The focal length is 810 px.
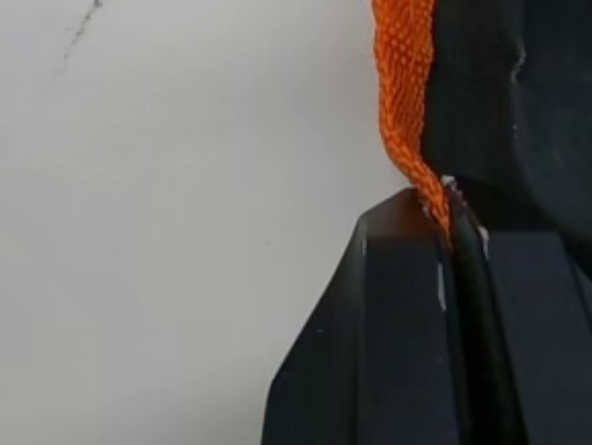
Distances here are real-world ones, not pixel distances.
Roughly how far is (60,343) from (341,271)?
0.052 meters

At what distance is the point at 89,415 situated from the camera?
11.0 centimetres

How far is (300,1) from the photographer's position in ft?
0.375

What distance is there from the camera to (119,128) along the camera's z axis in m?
0.120

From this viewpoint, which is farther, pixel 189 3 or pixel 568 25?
pixel 189 3

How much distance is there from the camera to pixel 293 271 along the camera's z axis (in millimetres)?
106

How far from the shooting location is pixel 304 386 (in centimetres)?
6.7

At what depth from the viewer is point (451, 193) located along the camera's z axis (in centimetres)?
9.0

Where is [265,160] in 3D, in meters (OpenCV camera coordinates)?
(-0.004, -0.008, 0.111)

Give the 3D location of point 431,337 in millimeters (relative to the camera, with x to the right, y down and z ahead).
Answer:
(11, 9, 66)

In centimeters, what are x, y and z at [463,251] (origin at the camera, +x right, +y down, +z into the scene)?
(1.7, 0.3, 7.9)

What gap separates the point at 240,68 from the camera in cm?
11.6

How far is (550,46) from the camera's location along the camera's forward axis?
0.327ft

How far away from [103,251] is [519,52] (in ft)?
0.207

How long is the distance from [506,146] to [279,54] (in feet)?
0.117

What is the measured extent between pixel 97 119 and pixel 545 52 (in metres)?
0.065

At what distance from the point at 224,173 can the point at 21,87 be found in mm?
38

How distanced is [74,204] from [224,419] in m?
0.038

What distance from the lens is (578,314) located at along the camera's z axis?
2.66 inches
